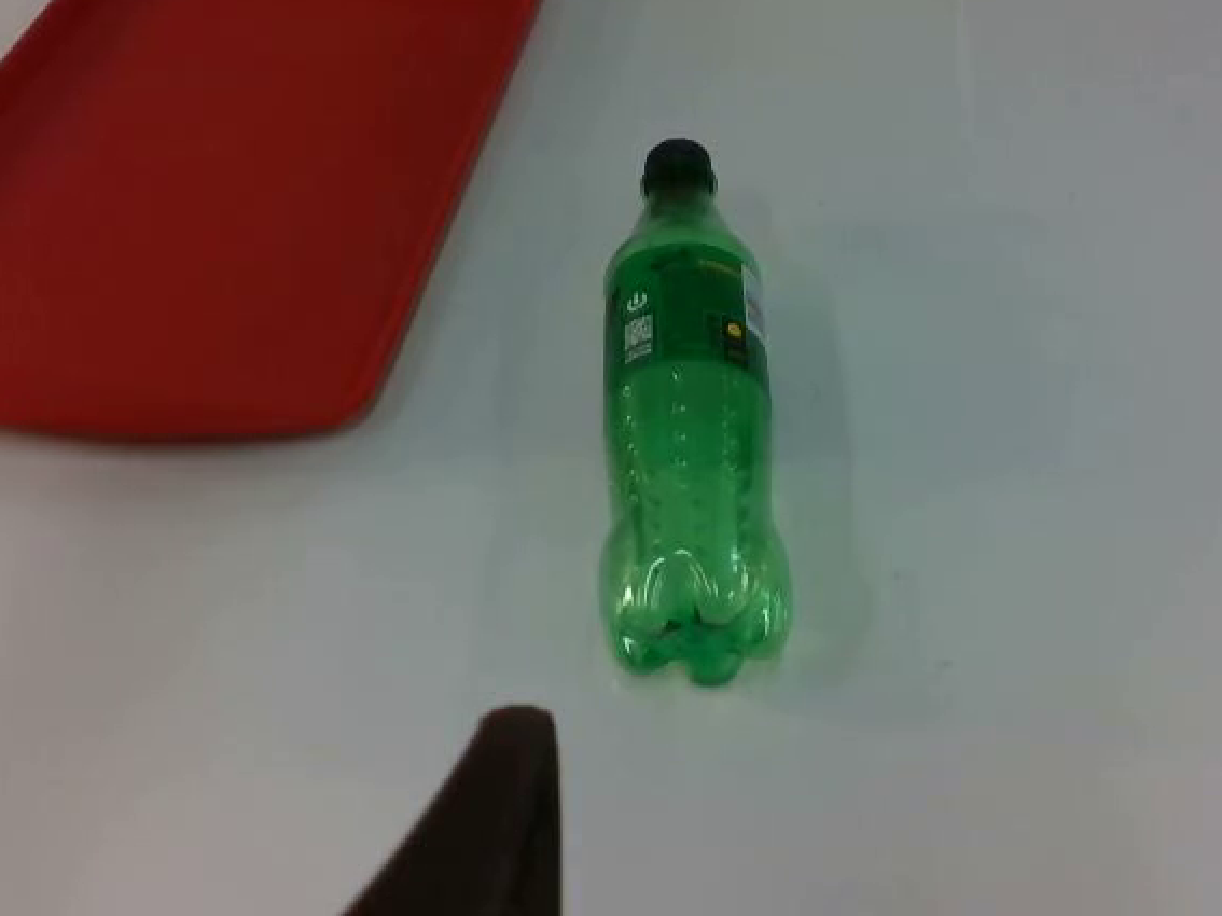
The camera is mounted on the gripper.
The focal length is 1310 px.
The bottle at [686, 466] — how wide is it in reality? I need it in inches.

Something like 2.3in.

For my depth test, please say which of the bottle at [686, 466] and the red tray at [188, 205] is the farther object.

The red tray is deeper.

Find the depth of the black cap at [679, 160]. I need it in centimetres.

That's 54.7cm.

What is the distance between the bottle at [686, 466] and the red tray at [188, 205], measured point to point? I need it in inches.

About 12.1in apart.

